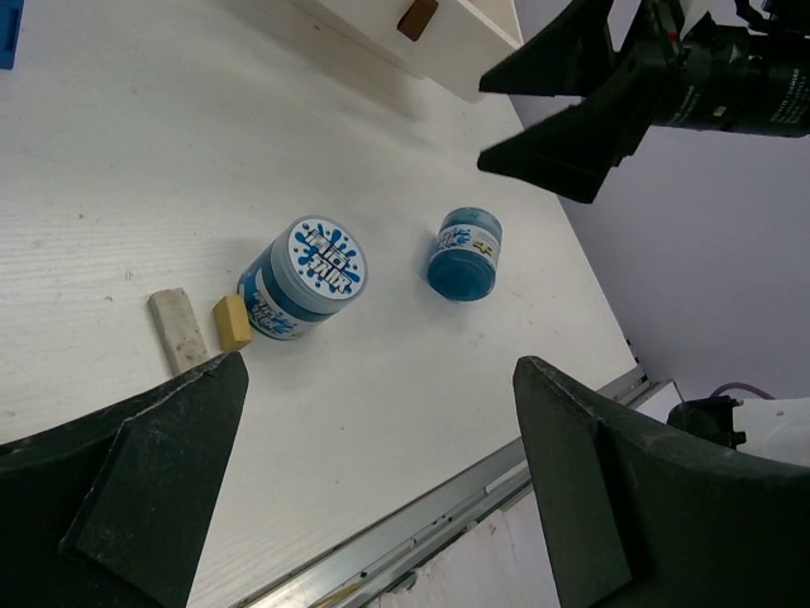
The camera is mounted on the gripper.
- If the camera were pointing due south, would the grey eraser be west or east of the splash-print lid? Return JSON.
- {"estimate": "east"}
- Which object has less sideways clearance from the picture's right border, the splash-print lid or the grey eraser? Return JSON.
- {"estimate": "the splash-print lid"}
